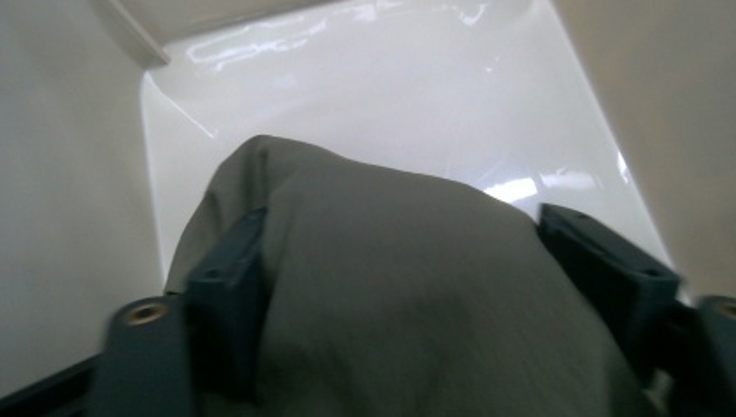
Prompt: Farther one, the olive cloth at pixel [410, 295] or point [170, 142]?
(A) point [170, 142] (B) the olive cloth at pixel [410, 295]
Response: (A)

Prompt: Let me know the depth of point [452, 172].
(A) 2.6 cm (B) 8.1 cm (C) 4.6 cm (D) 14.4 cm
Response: (D)

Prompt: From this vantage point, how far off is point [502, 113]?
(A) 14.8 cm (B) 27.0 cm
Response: (A)

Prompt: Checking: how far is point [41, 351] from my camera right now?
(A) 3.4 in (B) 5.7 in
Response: (A)

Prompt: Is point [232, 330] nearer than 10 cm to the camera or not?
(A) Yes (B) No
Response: (A)

